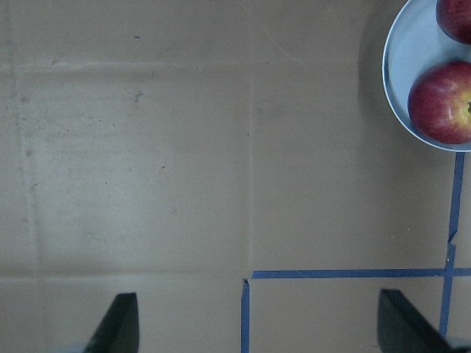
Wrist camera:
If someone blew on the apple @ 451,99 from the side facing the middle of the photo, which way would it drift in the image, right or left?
Right.

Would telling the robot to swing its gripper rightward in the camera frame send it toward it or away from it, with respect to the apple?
Toward it.

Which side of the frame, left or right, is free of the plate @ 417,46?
Left.

